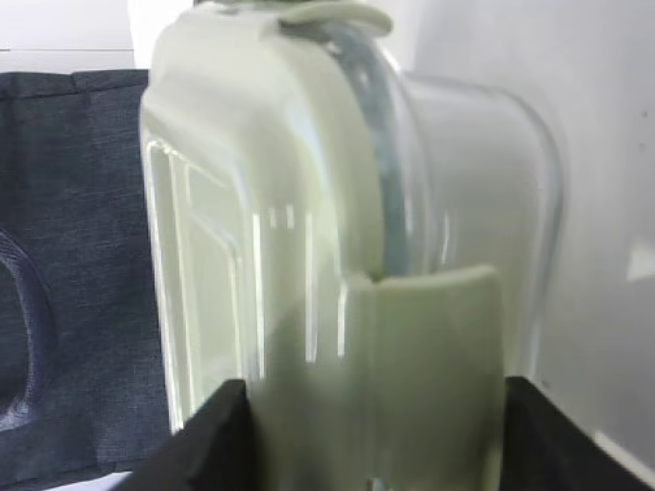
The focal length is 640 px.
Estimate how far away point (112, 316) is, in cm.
34.7
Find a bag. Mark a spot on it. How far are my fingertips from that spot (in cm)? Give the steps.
Where the fingertips would meet: pixel (373, 421), depth ≈ 12.1 cm
Bag: pixel (63, 396), depth ≈ 34.0 cm
Ahead = object depth - fingertip depth = 34.0 - 12.1 = 21.9 cm
Right of the fingertips ≈ -16.6 cm
Down from the fingertips ≈ 3.2 cm
Total distance = √(ahead² + right² + down²) = √(21.9² + (-16.6)² + 3.2²) = 27.7 cm
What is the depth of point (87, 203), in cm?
35.0
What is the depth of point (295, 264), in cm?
8.9
